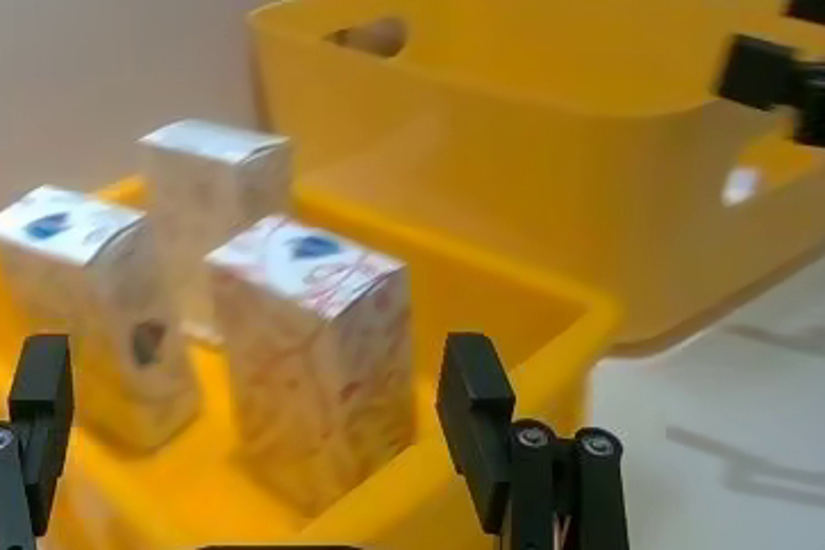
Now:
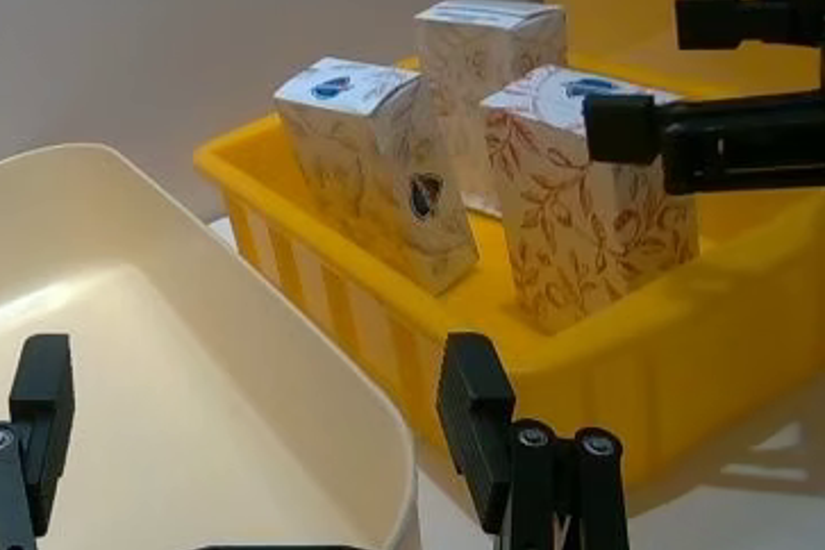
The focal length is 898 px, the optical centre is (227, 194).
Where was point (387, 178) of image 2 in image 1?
[106, 328]
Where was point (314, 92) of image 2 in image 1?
[29, 229]
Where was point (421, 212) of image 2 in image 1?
[142, 361]
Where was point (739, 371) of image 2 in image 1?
[457, 544]
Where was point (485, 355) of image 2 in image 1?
on the gripper
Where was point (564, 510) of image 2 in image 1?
on the gripper
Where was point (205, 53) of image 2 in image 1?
out of view
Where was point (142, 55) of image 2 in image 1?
out of view
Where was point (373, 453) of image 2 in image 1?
out of view
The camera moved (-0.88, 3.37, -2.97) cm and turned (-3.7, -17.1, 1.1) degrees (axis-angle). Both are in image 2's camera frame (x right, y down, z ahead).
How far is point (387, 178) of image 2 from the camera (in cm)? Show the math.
In image 1: (106, 328)
Lens distortion: small
Without the rotation = (106, 328) rotated by (3.7, 17.1, -1.1) degrees = (378, 269)
Parallax in y = 269 - 178 = 91 px
Pixels from centre = 269 - 194 = 75 px
Depth = (focal length · move down - pixels from centre · move ahead) / parallax = (898 · 3.37 - 75 · (-2.97)) / 91 = (3026.26 - (-222.75)) / 91 = 3249.01 / 91 = 35.7 cm
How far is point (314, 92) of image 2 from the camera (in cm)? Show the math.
In image 1: (29, 229)
Lens distortion: small
Without the rotation = (29, 229) rotated by (3.7, 17.1, -1.1) degrees = (301, 172)
Parallax in y = 172 - 92 = 80 px
Pixels from centre = 172 - 194 = -22 px
Depth = (focal length · move down - pixels from centre · move ahead) / parallax = (898 · 3.37 - (-22) · (-2.97)) / 80 = (3026.26 - 65.34) / 80 = 2960.92 / 80 = 37.0 cm
